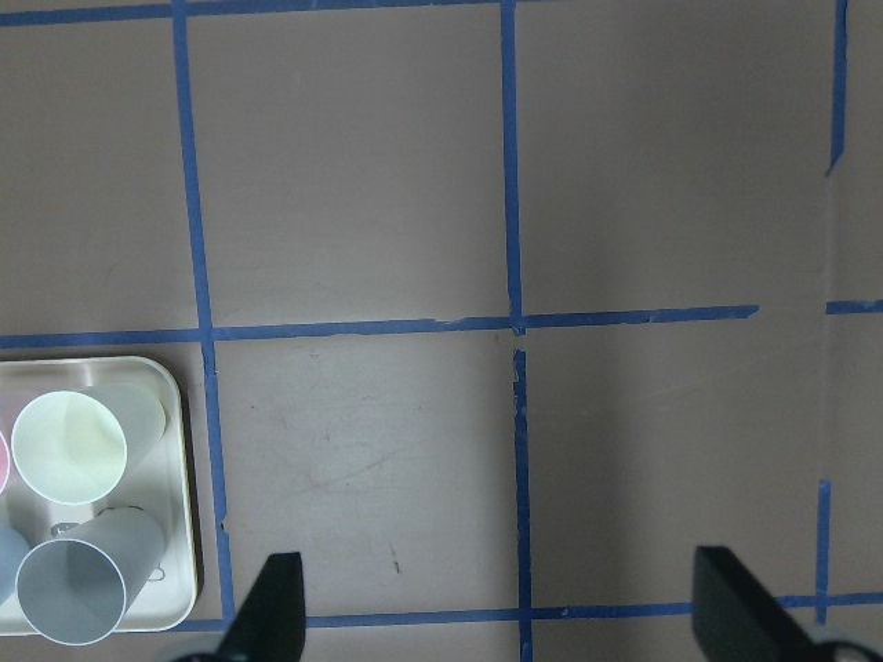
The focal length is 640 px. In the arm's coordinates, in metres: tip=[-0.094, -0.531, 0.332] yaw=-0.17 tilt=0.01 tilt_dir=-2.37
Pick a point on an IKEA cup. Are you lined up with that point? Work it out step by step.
IKEA cup: pixel (77, 440)
Going straight down, the gripper lands at: (463, 358)
Offset right in the image: about -0.289 m
Offset up in the image: about -0.056 m
Image right, in the arm's axes = (cos(yaw), sin(yaw)) = (cos(-0.17), sin(-0.17)) = (0.986, -0.169)
Image up, in the arm's axes = (-sin(yaw), cos(yaw)) = (0.169, 0.986)
Move = offset right * image right + offset up * image up = -0.289 * (0.986, -0.169) + (-0.056) * (0.169, 0.986) = (-0.294, -0.006) m
New position = tip + move = (-0.094, -0.531) + (-0.294, -0.006) = (-0.388, -0.537) m
Length of the move = sqrt((-0.294)^2 + (-0.006)^2) = 0.294 m
Lined up (within 0.02 m)? 0.294 >= 0.02, so no
